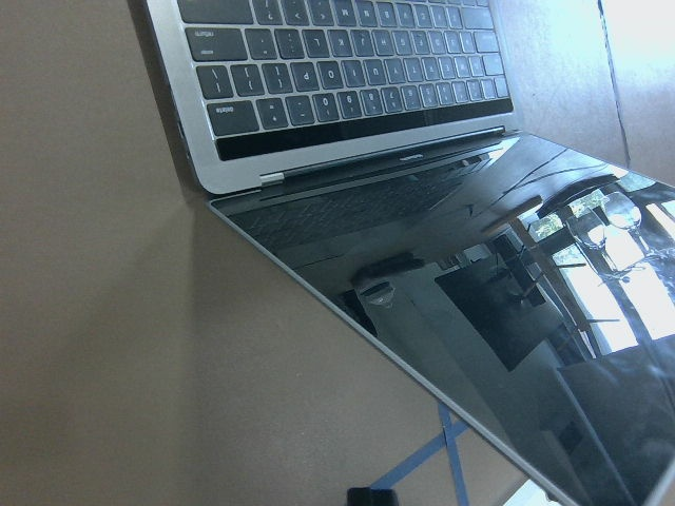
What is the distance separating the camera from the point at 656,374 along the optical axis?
16.5cm

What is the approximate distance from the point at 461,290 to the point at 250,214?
0.363 feet

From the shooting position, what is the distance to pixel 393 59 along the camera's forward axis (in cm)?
33.4

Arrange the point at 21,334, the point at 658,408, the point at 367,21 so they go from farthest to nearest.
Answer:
the point at 367,21 > the point at 21,334 > the point at 658,408

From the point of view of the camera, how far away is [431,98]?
0.355m

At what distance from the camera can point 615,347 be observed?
177mm

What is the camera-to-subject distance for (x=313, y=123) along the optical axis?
291 millimetres

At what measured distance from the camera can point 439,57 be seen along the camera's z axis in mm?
363

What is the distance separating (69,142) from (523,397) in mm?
208

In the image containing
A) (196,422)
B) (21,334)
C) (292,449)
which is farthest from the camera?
(292,449)

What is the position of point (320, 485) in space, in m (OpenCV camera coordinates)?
(-0.010, 0.132, 0.282)

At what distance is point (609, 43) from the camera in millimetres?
573

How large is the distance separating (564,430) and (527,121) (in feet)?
1.204

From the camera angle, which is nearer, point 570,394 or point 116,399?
point 570,394

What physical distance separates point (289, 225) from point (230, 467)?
12.7cm

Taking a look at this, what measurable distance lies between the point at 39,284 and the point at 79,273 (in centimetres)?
1.6

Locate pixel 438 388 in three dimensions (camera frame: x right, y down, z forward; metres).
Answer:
(0.031, 0.041, 0.151)

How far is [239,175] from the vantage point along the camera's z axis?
25.8cm

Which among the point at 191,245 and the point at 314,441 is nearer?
the point at 191,245

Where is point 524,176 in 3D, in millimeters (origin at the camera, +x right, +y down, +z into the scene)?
(119, -51, 313)

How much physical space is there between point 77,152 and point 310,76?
138 mm

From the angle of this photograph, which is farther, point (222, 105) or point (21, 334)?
point (222, 105)

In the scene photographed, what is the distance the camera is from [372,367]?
313mm
